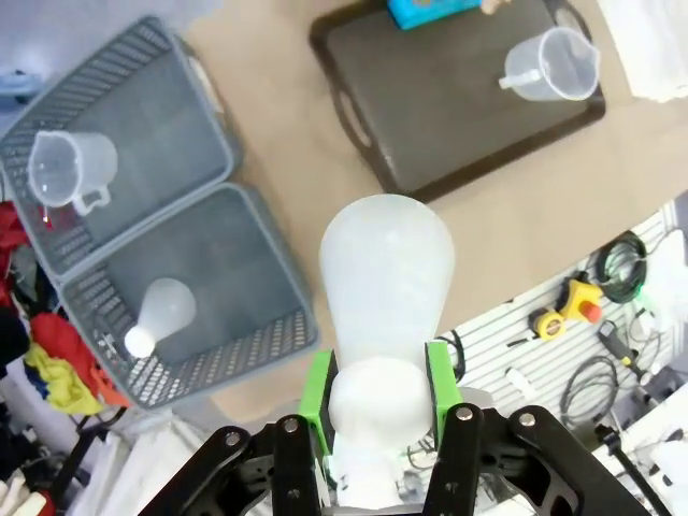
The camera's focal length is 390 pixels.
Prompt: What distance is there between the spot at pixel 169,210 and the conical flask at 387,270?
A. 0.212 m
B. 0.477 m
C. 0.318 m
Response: C.

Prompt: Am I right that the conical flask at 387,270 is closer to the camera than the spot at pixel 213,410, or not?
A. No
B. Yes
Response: B.

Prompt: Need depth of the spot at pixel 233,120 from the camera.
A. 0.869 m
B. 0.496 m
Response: B.

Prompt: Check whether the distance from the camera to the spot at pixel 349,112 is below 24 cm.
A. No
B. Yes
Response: A.

